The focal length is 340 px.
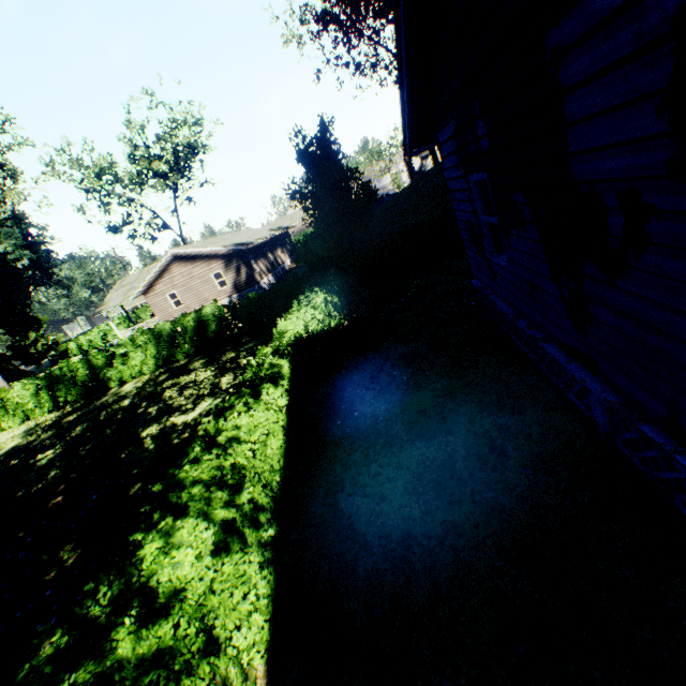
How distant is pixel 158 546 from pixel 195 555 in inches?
19.4

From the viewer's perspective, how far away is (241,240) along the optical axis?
3331 centimetres

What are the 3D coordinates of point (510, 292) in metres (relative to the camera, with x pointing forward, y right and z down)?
(6.12, 2.99, -0.91)

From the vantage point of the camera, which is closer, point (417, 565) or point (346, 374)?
point (417, 565)

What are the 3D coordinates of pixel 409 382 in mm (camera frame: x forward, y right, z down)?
(7695, 1503, 878)

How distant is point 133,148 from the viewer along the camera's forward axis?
138 ft

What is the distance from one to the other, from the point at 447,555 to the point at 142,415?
44.0 feet

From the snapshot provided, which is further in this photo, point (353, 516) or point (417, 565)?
point (353, 516)

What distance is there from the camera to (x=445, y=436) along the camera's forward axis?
5.71m

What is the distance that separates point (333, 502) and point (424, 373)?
3.49 metres

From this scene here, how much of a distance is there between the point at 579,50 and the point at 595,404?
3710 millimetres

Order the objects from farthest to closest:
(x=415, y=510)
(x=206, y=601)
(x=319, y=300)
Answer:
1. (x=319, y=300)
2. (x=415, y=510)
3. (x=206, y=601)

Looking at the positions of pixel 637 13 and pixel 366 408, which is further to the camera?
pixel 366 408

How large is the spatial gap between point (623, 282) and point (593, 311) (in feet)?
2.34

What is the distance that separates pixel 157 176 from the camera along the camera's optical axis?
45.6m

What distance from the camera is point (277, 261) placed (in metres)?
39.2

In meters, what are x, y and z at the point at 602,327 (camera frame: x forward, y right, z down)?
(3.46, 2.62, -0.16)

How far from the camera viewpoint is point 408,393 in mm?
7289

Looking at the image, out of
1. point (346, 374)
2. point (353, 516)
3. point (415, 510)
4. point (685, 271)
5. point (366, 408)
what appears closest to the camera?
point (685, 271)

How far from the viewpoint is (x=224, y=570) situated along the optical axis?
358cm

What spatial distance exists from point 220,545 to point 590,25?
531cm

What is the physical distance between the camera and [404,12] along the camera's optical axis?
4.51 metres

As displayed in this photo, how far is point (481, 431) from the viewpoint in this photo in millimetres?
5480
